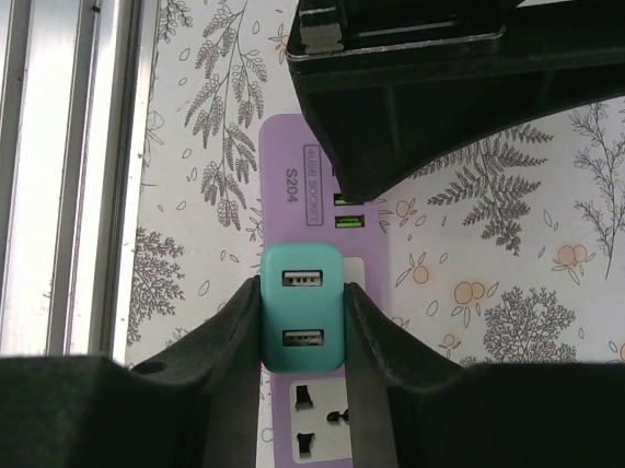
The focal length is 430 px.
Tell me which of pixel (539, 246) and the teal plug at (303, 320) is more distant from the lens. pixel (539, 246)
Tell me which of pixel (299, 336) and pixel (296, 167) is more distant from the lens. pixel (296, 167)
Tell me which of pixel (106, 94) and pixel (335, 285) is more distant from the lens. pixel (106, 94)
How far is pixel (159, 95) from me, looking through this camera, in mm? 204
